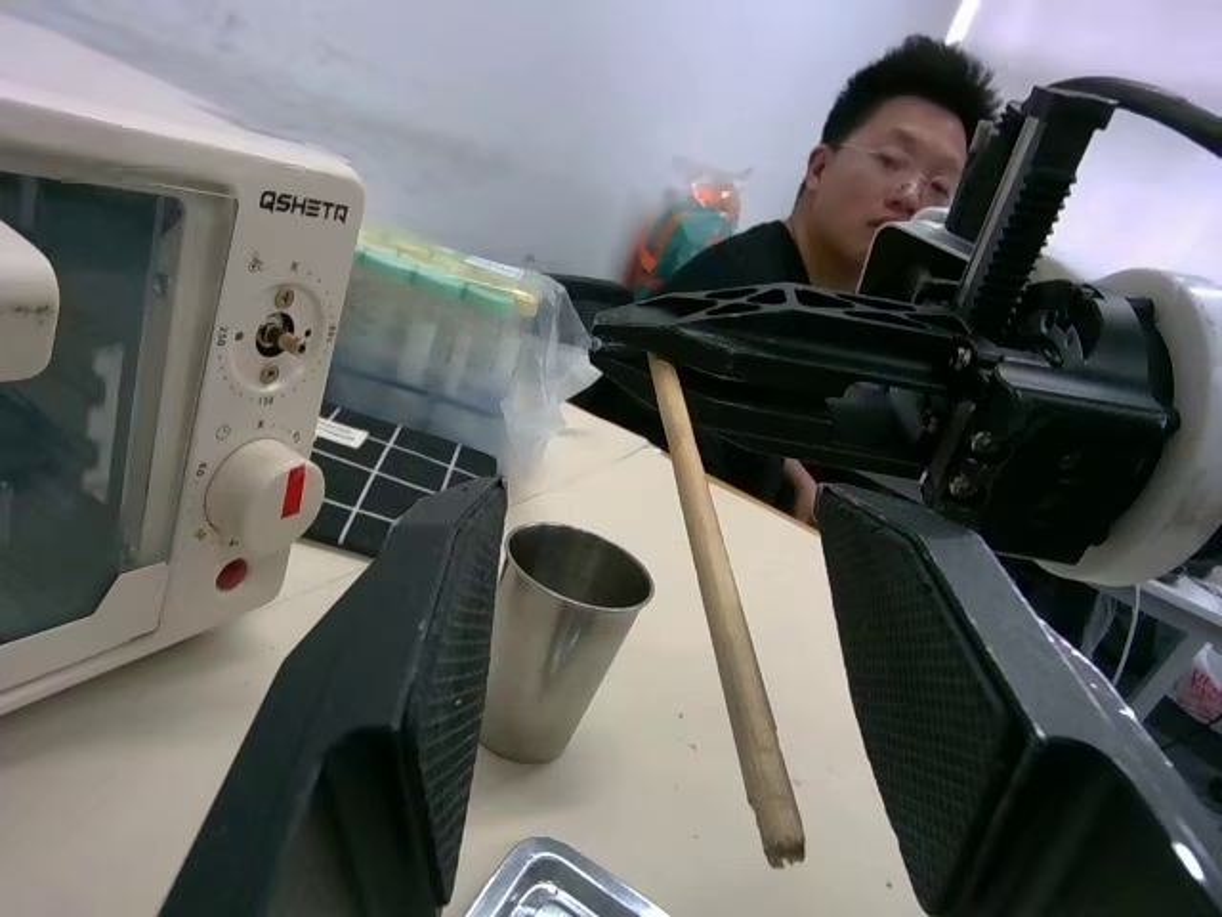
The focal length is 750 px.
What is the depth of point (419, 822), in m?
0.06
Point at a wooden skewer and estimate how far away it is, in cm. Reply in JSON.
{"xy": [716, 595], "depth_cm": 9.9}
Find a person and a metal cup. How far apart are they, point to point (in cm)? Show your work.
Person: pixel (898, 172), depth ≈ 86.9 cm
Metal cup: pixel (554, 639), depth ≈ 28.5 cm
Offset across the image ≈ 55.0 cm
Depth offset = 86.9 - 28.5 = 58.4 cm
Straight-line distance = √(offset across the image² + depth offset²) = √(55.0² + 58.4²) = 80.2 cm
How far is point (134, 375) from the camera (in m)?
0.21
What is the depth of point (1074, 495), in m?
0.14
